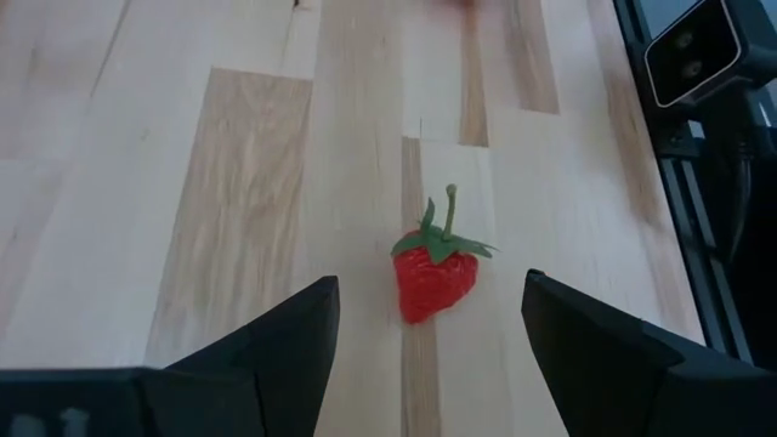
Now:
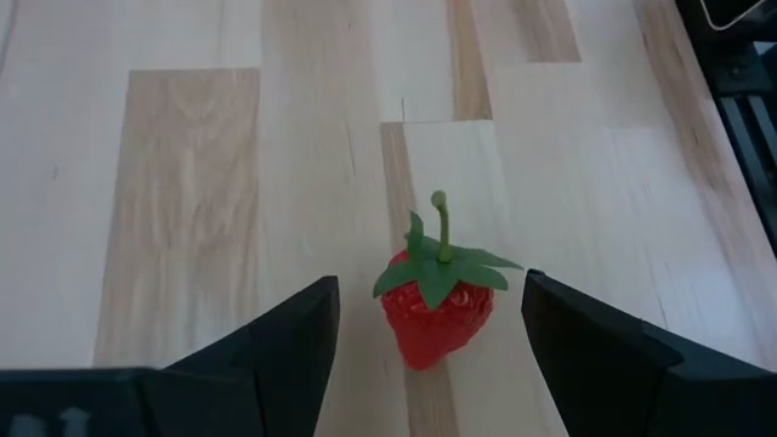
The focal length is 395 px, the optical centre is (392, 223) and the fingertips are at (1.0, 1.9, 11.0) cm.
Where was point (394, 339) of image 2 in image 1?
[398, 293]
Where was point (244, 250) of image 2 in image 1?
[287, 217]
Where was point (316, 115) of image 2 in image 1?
[353, 123]
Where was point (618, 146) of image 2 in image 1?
[582, 184]
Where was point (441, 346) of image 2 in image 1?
[433, 305]
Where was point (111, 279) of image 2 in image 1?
[180, 223]
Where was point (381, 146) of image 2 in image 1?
[401, 155]
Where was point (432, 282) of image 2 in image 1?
[436, 249]
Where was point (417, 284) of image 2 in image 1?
[424, 248]
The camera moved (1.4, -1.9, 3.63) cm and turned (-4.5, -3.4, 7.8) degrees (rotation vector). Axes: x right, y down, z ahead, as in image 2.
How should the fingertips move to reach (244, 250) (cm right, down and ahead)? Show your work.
Same point in image 1: (287, 217)
Lens distortion: small
With the camera's turn undone = (287, 217) rotated by (4.5, 3.4, -7.8) degrees = (309, 199)
Shift in x = 309 − 244 = 65 px
Pixels from centre = 309 − 392 = -83 px
Depth = (focal length × move right − pixels from centre × move ahead) ÷ shift = (395 × 1.4 − (-83) × 3.63) ÷ 65 = (553 − (-301.29)) ÷ 65 = 854.29 ÷ 65 = 13.1 cm
Right of the camera = (x − centre x) × depth ÷ focal length = (244 − 392) × 13.1 ÷ 395 = -4.9 cm
Down from the camera = (y − centre y) × depth ÷ focal length = (250 − 223) × 13.1 ÷ 395 = 0.9 cm
Offset = (right, down, depth) − fingertips = (-4.9, 0.9, 13.1) − (1.0, 1.9, 11.0) = (-5.9, -1.0, 2.1) cm
Would closing now pinch that exact spot? no
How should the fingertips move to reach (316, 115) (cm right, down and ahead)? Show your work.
Same point in image 1: (353, 123)
Lens distortion: small
With the camera's turn undone = (353, 123) rotated by (4.5, 3.4, -7.8) degrees = (360, 95)
Shift in x = 360 − 316 = 44 px
Pixels from centre = 360 − 392 = -32 px
Depth = (focal length × move right − pixels from centre × move ahead) ÷ shift = (395 × 1.4 − (-32) × 3.63) ÷ 44 = (553 − (-116.16)) ÷ 44 = 669.16 ÷ 44 = 15.2 cm
Right of the camera = (x − centre x) × depth ÷ focal length = (316 − 392) × 15.2 ÷ 395 = -2.9 cm
Down from the camera = (y − centre y) × depth ÷ focal length = (115 − 223) × 15.2 ÷ 395 = -4.2 cm
Offset = (right, down, depth) − fingertips = (-2.9, -4.2, 15.2) − (1.0, 1.9, 11.0) = (-3.9, -6.1, 4.2) cm
Would closing now pinch that exact spot? no
